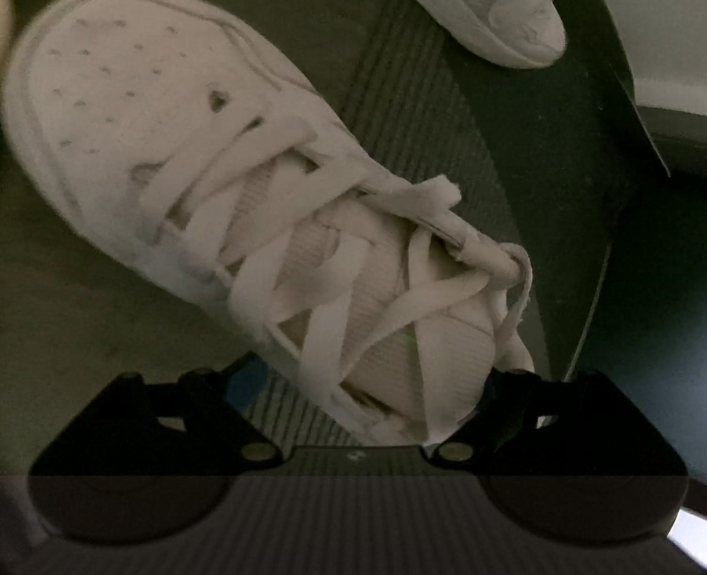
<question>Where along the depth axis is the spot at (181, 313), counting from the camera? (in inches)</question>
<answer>Depth: 7.3 inches.</answer>
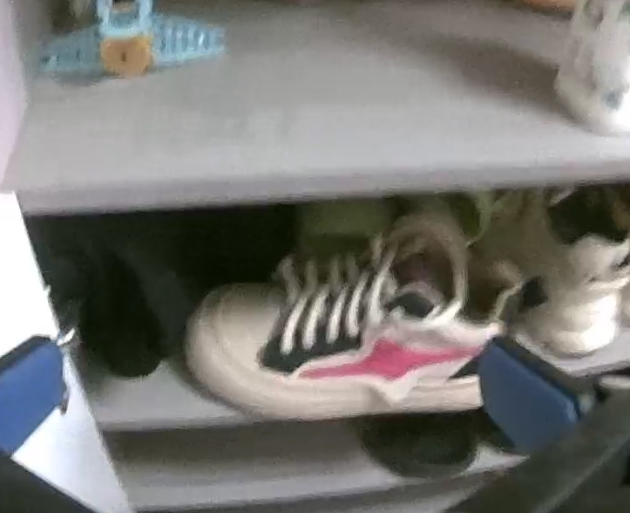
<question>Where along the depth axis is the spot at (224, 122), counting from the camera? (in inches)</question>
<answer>Depth: 13.2 inches.</answer>
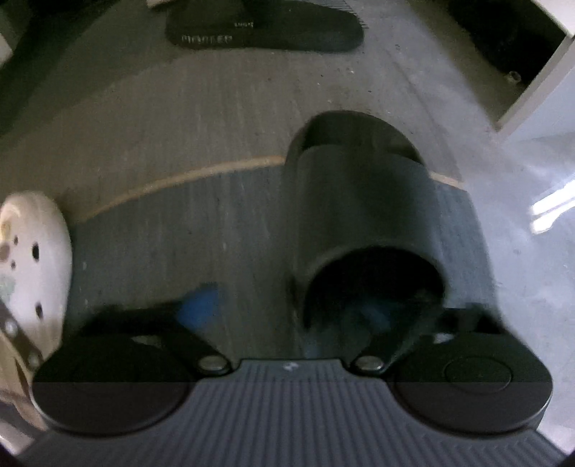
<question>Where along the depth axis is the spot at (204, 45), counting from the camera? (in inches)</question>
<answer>Depth: 11.8 inches.</answer>
